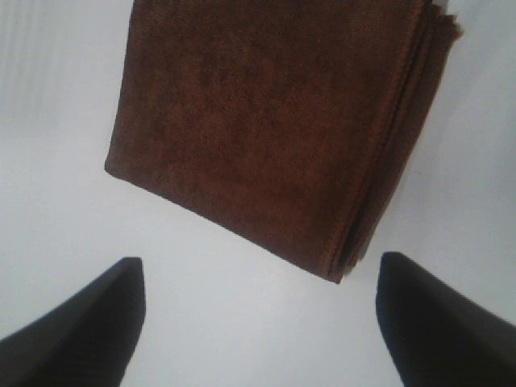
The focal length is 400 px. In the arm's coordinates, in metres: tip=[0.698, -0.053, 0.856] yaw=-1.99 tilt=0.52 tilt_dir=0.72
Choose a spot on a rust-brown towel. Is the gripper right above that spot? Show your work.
Rust-brown towel: at (271, 116)
Where the gripper would land: (342, 214)
Gap right in the image ≈ -0.043 m
Gap up in the image ≈ 0.050 m
Image right, in the arm's axes = (cos(yaw), sin(yaw)) = (cos(-1.99), sin(-1.99)) = (-0.407, -0.913)
Image up, in the arm's axes = (-sin(yaw), cos(yaw)) = (0.913, -0.407)
Move = gap right × image right + gap up × image up = -0.043 × (-0.407, -0.913) + 0.050 × (0.913, -0.407) = (0.063, 0.019) m
Target = tip + move = (0.698, -0.053) + (0.063, 0.019) = (0.761, -0.034) m
Length of the move = √(0.063² + 0.019²) = 0.066 m
Lined up (within 0.02 m)? 0.066 ≥ 0.02, so no
